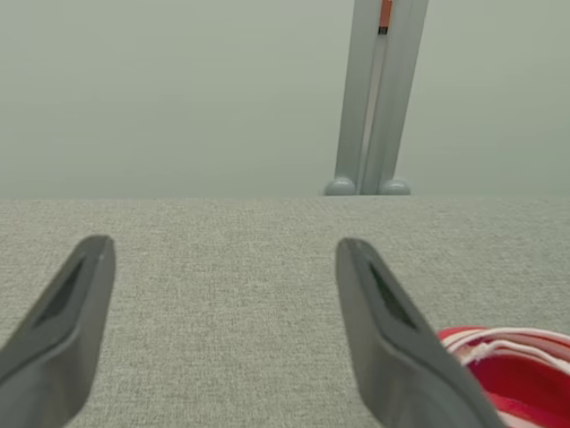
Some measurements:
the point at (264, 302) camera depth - 29 cm.
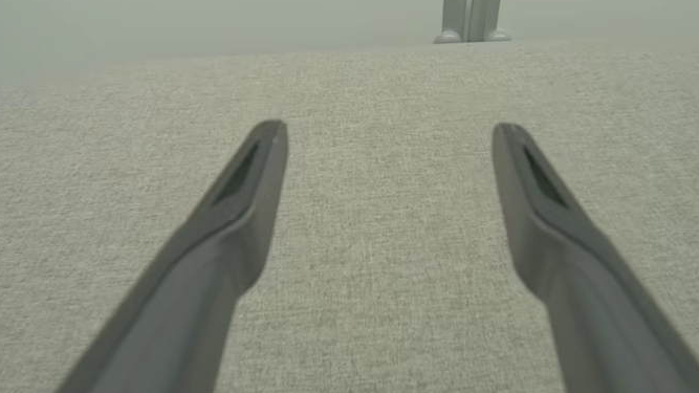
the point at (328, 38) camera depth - 68 cm.
